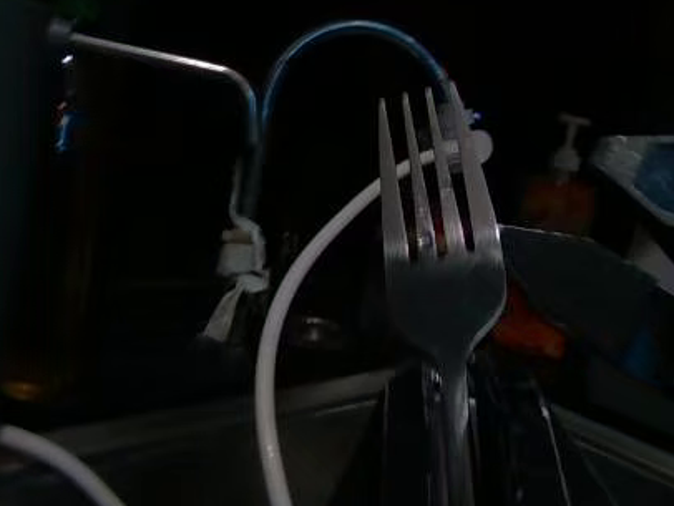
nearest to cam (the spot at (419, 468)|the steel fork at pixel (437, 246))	spot at (419, 468)
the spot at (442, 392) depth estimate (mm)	95
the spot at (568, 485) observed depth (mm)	74
